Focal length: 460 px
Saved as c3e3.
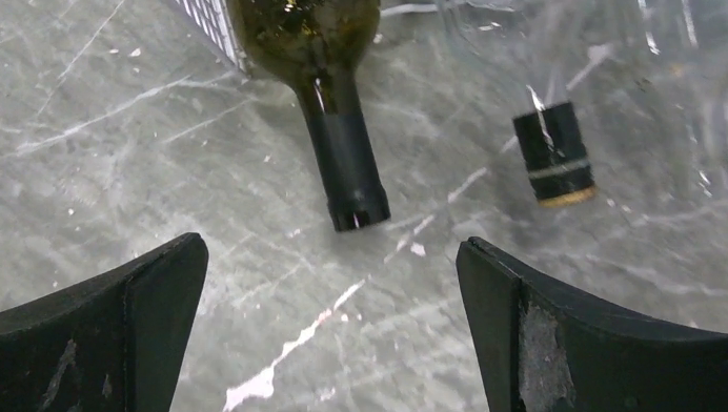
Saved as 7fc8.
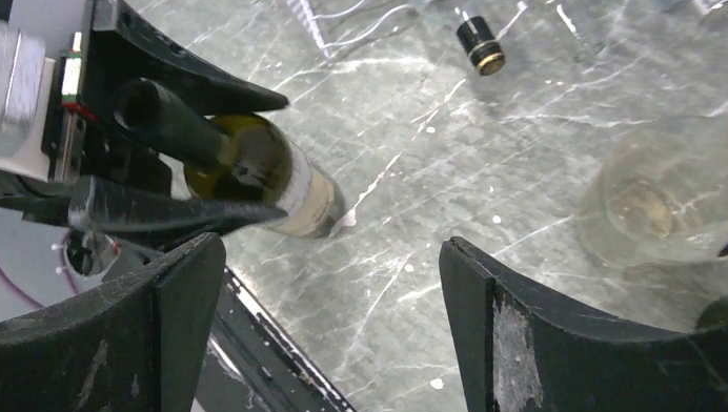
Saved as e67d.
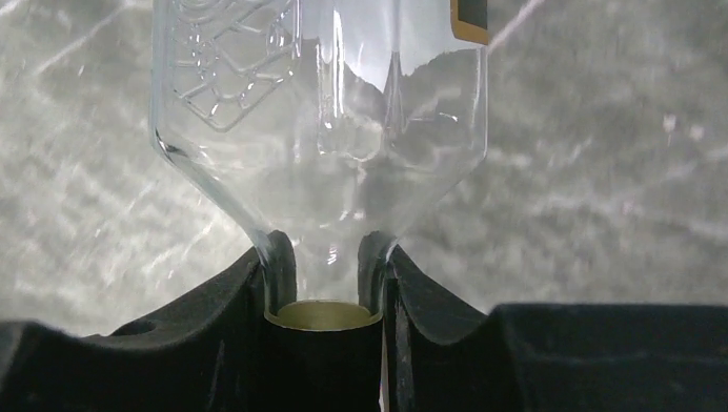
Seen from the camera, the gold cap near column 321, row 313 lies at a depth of 3.8 inches.
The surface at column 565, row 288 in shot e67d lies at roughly 7.7 inches from the camera.
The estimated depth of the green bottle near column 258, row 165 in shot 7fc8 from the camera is 11.4 inches.
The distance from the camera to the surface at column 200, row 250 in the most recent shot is 8.4 inches.
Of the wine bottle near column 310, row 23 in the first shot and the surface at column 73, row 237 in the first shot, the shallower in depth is the wine bottle near column 310, row 23 in the first shot.
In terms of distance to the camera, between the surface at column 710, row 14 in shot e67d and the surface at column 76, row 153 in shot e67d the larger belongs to the surface at column 76, row 153 in shot e67d.
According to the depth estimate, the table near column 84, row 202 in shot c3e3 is 10.5 inches from the camera.
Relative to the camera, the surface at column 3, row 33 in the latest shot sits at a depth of 7.9 inches.
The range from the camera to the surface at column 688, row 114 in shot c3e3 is 11.2 inches.
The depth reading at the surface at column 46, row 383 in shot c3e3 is 2.8 inches.
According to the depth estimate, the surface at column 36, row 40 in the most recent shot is 7.9 inches from the camera.
